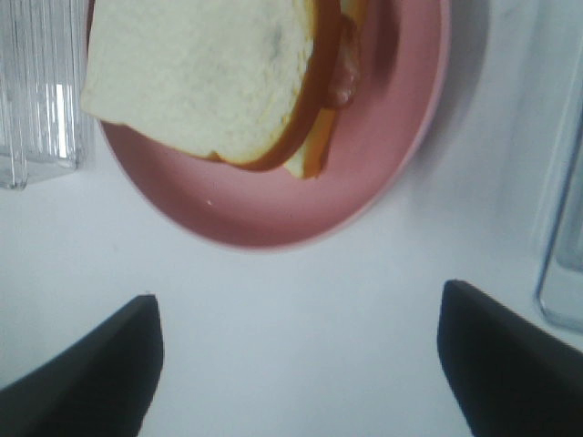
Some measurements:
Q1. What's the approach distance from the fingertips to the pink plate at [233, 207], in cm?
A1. 14.5 centimeters

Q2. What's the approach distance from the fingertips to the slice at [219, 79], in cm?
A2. 9.6 centimeters

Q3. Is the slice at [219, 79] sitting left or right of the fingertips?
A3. left

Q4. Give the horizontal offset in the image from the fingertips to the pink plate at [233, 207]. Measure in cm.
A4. left by 3.1 centimeters

